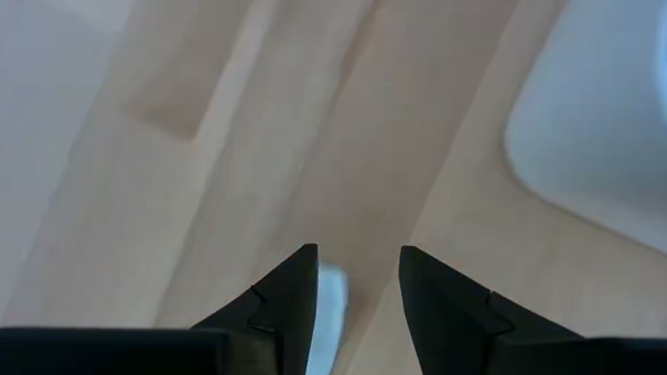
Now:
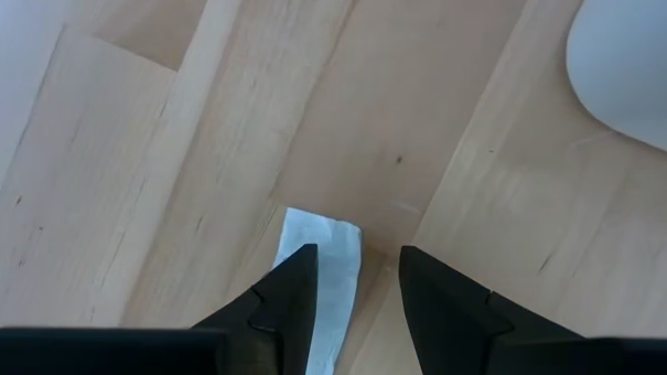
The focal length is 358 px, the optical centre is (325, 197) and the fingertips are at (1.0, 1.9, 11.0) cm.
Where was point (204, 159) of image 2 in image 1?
[216, 211]
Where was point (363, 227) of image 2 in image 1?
[348, 272]
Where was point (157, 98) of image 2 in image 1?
[175, 162]
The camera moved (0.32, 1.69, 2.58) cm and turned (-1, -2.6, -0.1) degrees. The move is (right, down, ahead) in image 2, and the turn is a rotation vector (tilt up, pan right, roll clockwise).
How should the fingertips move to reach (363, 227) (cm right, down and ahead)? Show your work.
Match in image 1: (348, 272)
Lens distortion: small
With the camera's turn undone = (348, 272) rotated by (1, 2.6, 0.1) degrees = (364, 266)
Disparity in y = 266 - 227 = 39 px
Pixels from centre = 266 - 197 = 69 px
Depth = (focal length * move down - pixels from centre * move ahead) / disparity = (358 * 1.69 - 69 * 2.58) / 39 = (605.02 - 178.02) / 39 = 427 / 39 = 10.9 cm
Right of the camera = (x - centre x) * depth / focal length = (363 - 325) * 10.9 / 358 = 1.2 cm
Down from the camera = (y - centre y) * depth / focal length = (227 - 197) * 10.9 / 358 = 0.9 cm
From the fingertips = (right, down, depth) - fingertips = (1.2, 0.9, 10.9) - (1.0, 1.9, 11.0) = (0.2, -1.0, -0.1) cm
If I closed now, would that point be between the fingertips? yes
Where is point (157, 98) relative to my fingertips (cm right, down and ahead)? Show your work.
Match in image 1: (175, 162)
Lens distortion: small
With the camera's turn undone = (175, 162) rotated by (1, 2.6, 0.1) degrees = (194, 156)
Disparity in y = 156 - 98 = 58 px
Pixels from centre = 156 - 197 = -41 px
Depth = (focal length * move down - pixels from centre * move ahead) / disparity = (358 * 1.69 - (-41) * 2.58) / 58 = (605.02 - (-105.78)) / 58 = 710.8 / 58 = 12.3 cm
Right of the camera = (x - centre x) * depth / focal length = (157 - 325) * 12.3 / 358 = -5.8 cm
Down from the camera = (y - centre y) * depth / focal length = (98 - 197) * 12.3 / 358 = -3.4 cm
From the fingertips = (right, down, depth) - fingertips = (-5.8, -3.4, 12.3) - (1.0, 1.9, 11.0) = (-6.8, -5.3, 1.3) cm
If I closed now, would that point be between the fingertips? no
